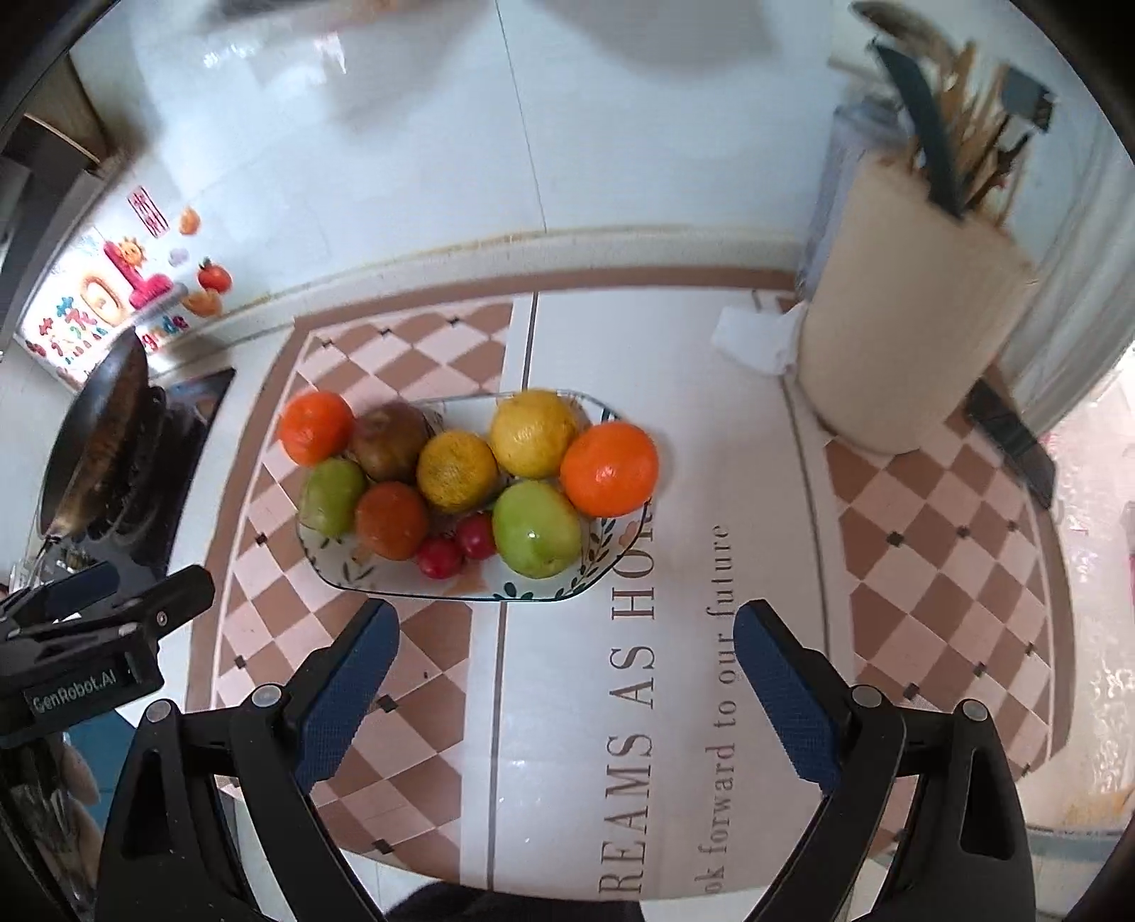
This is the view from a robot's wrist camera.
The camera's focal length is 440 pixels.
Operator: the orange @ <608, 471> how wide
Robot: 6.0 cm.
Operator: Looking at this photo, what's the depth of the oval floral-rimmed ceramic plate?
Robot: 30.6 cm.
